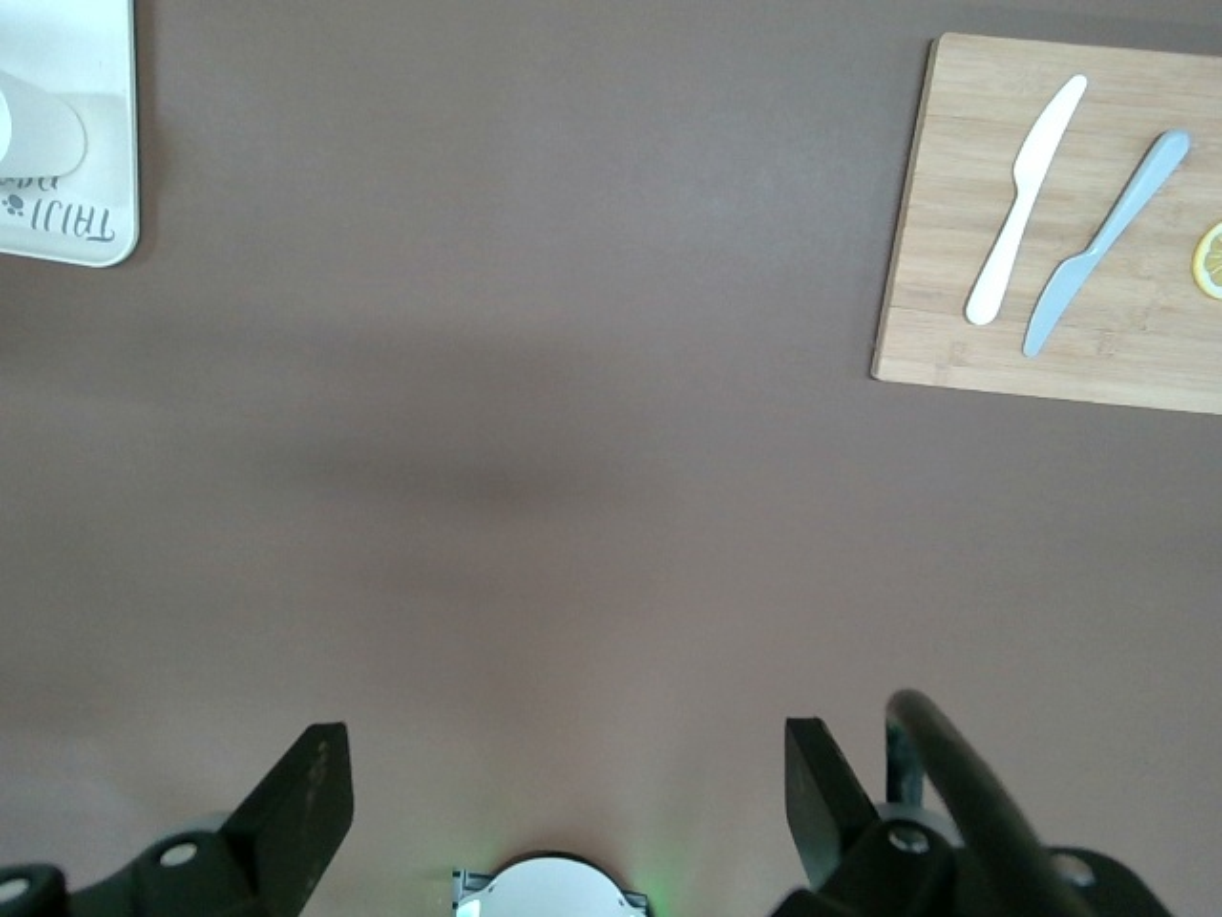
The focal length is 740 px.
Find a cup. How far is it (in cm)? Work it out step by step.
Pixel: (41, 125)
Edges: (42, 90), (42, 176)
Span in the image = 176 - 90 = 86 px
Actual span ≈ 5.6 cm
Distance = focal length * actual span / span in the image = 740 * 5.6 / 86 = 48.2 cm
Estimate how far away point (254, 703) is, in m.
0.66
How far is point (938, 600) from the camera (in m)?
0.62
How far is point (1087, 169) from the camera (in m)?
0.51
